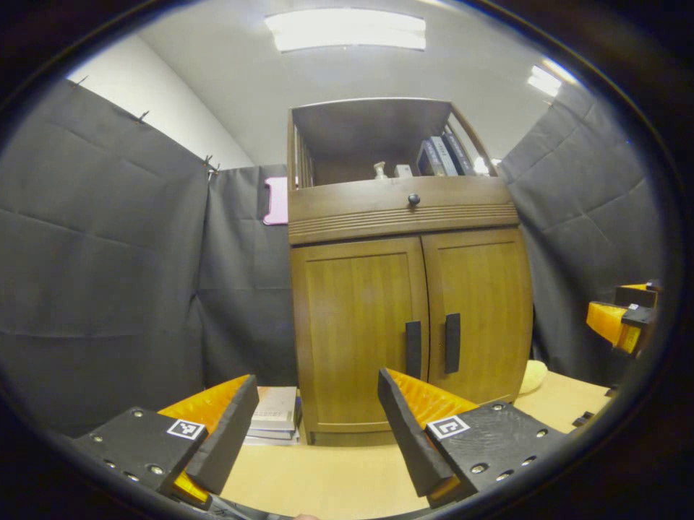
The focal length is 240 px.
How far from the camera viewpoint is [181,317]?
899 millimetres

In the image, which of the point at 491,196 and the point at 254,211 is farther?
the point at 254,211

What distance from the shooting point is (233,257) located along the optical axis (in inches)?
42.12

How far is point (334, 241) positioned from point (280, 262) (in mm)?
699

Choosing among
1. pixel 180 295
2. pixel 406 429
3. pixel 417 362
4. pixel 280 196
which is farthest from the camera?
pixel 280 196

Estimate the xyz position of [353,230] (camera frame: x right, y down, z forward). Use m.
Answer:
(0.014, -0.067, 0.452)

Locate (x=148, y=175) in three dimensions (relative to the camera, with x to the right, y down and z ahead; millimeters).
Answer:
(-1000, -515, 789)

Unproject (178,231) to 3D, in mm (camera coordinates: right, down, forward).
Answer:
(-895, -180, 993)

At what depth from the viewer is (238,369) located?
3.133 ft

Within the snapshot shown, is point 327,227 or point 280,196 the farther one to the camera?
point 280,196

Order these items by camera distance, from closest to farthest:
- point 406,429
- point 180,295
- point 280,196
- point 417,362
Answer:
point 406,429
point 417,362
point 180,295
point 280,196

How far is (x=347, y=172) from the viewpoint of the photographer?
0.94m

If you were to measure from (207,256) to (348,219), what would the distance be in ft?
3.11

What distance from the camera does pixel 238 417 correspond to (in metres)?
0.09

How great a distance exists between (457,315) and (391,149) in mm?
851

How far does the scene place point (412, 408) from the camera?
9.3 cm

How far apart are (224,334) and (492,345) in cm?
111.2

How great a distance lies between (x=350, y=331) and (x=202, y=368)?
3.280 ft

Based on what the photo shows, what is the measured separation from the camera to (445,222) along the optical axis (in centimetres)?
43.2

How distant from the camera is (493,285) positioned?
38.9 centimetres

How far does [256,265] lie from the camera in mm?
1072

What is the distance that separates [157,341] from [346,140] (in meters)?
1.31
